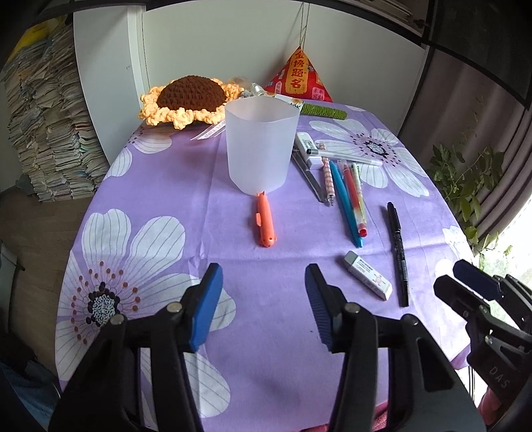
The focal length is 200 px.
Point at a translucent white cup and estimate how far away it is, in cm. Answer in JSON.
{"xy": [261, 125], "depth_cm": 16.8}
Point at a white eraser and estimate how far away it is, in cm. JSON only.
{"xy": [355, 264], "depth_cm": 18.0}
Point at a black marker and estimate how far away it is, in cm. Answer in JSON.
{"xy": [394, 219], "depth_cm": 22.1}
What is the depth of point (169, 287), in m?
0.161
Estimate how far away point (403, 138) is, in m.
0.781
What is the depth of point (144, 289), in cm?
15.5
